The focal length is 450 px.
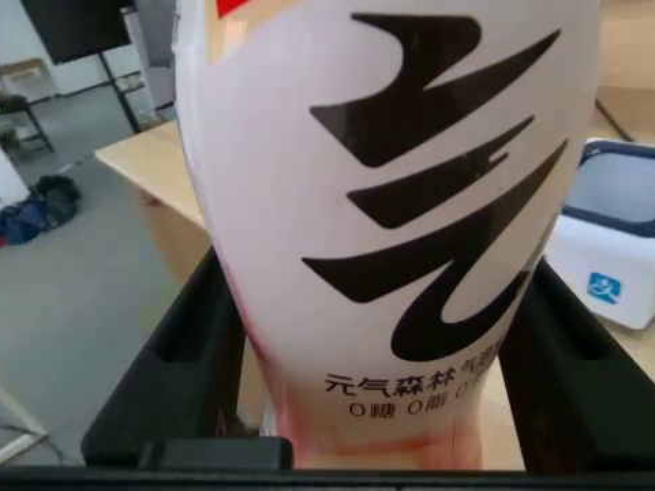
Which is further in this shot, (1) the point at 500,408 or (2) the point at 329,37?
(1) the point at 500,408

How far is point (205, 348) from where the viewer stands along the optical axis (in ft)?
0.274

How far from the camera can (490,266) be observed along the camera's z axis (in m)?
0.071

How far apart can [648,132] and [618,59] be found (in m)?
0.192

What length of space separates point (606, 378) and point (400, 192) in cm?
5.0

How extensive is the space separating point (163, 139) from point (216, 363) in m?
0.933

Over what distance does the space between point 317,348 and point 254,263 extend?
0.019 metres

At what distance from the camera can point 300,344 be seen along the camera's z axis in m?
0.079

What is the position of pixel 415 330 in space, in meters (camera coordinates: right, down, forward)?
(0.015, 0.014, 0.074)

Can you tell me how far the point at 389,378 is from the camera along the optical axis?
0.263ft

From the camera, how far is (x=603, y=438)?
0.065 m

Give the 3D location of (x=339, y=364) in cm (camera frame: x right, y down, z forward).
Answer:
(0.2, 2.1, 7.9)

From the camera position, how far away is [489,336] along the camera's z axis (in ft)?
0.269

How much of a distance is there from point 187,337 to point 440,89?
65mm

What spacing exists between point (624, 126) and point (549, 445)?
53.7 centimetres

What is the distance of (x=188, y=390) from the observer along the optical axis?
7.4 cm

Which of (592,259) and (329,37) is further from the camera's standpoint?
(592,259)

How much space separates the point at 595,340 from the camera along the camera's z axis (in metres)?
0.083

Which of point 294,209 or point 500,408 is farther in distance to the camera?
point 500,408

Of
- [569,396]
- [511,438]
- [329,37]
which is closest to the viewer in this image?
[329,37]

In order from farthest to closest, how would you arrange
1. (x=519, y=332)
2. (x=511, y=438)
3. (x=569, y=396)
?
(x=511, y=438) > (x=519, y=332) > (x=569, y=396)

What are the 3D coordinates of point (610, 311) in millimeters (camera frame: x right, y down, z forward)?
(175, 41, 272)

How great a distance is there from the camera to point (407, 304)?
2.80 inches
